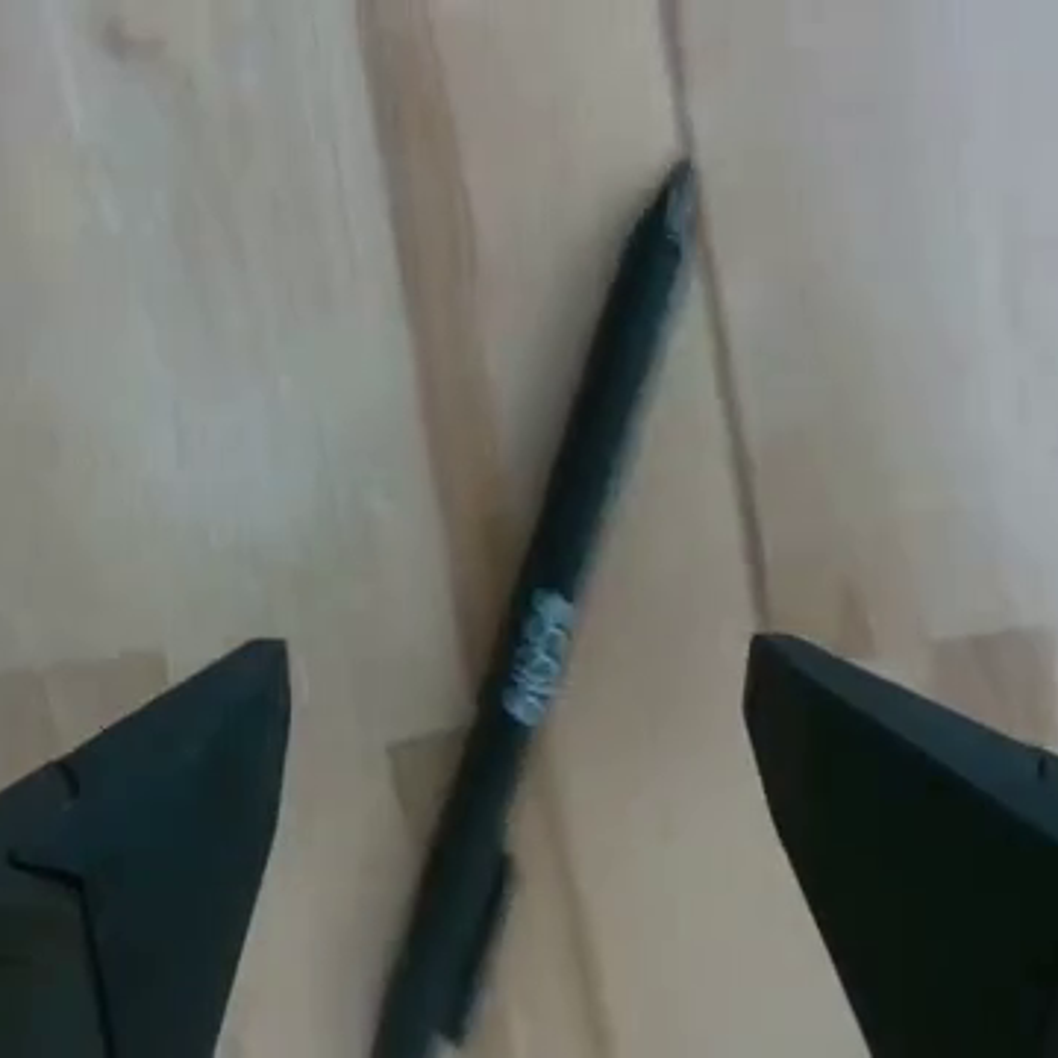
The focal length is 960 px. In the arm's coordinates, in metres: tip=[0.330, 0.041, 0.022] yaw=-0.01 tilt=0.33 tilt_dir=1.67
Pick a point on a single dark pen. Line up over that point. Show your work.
Single dark pen: pixel (562, 615)
Where the gripper would land: (533, 652)
Error right in the image ≈ 0.004 m
Error up in the image ≈ 0.005 m
Image right, in the arm's axes = (cos(yaw), sin(yaw)) = (cos(-0.01), sin(-0.01)) = (1.000, -0.010)
Image up, in the arm's axes = (-sin(yaw), cos(yaw)) = (0.010, 1.000)
Move = error right × image right + error up × image up = 0.004 × (1.000, -0.010) + 0.005 × (0.010, 1.000) = (0.004, 0.005) m
New position = tip + move = (0.330, 0.041) + (0.004, 0.005) = (0.334, 0.046) m
Length of the move = √(0.004² + 0.005²) = 0.006 m
Lined up already (within 0.02 m)? 0.006 < 0.02, so yes
